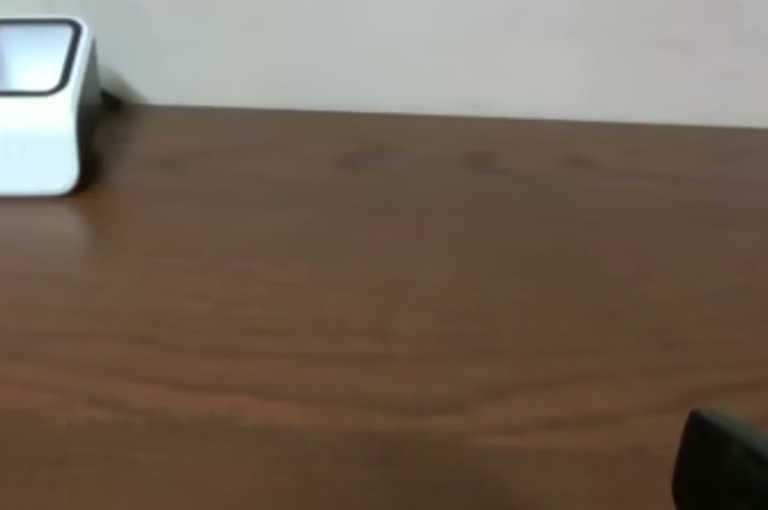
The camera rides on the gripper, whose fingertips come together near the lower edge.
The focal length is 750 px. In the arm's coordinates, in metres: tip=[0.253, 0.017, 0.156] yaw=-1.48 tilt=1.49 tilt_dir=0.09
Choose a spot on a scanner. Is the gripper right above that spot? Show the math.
Scanner: pixel (19, 104)
Going straight down, the gripper lands: below the image
Gap right in the image ≈ -0.163 m
Gap up in the image ≈ 0.369 m
Image right, in the arm's axes = (cos(yaw), sin(yaw)) = (cos(-1.48), sin(-1.48)) = (0.091, -0.996)
Image up, in the arm's axes = (-sin(yaw), cos(yaw)) = (0.996, 0.091)
Move = gap right * image right + gap up * image up = -0.163 * (0.091, -0.996) + 0.369 * (0.996, 0.091) = (0.353, 0.196) m
Target = tip + move = (0.253, 0.017) + (0.353, 0.196) = (0.606, 0.213) m
Length of the move = sqrt(0.353^2 + 0.196^2) = 0.404 m
Lined up (within 0.02 m)? 0.404 >= 0.02, so no
